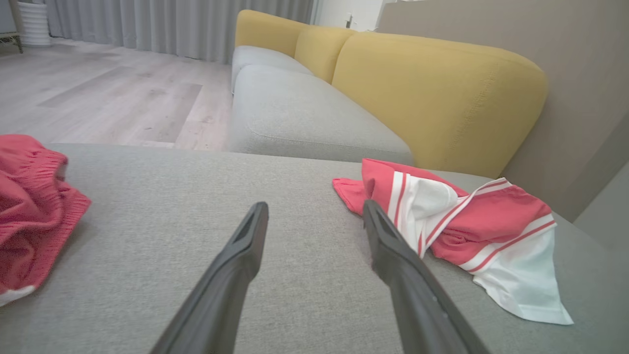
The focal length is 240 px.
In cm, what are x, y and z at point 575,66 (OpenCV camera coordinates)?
(78.2, -36.4, 66.6)

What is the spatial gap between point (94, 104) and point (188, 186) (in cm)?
154.2

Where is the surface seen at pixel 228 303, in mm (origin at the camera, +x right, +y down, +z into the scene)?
(-24, 32, 65)

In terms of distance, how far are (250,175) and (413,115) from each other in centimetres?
71.1

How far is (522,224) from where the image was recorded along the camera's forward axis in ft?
0.886

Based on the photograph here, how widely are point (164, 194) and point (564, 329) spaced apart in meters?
0.470

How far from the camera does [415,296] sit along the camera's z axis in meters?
0.064

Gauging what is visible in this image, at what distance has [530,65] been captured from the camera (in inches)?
25.58

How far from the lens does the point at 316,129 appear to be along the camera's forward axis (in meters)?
0.676

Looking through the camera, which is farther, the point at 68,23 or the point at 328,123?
the point at 68,23

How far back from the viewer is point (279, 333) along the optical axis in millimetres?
178

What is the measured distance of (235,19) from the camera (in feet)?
9.832

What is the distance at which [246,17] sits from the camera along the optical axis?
2.347 m

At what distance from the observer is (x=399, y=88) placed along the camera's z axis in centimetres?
93.1

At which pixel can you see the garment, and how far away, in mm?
(462,226), 266 mm

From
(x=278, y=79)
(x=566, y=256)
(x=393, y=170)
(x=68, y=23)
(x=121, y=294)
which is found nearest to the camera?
(x=121, y=294)

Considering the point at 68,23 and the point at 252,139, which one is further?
the point at 68,23

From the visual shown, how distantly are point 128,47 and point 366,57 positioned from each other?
10.550 feet
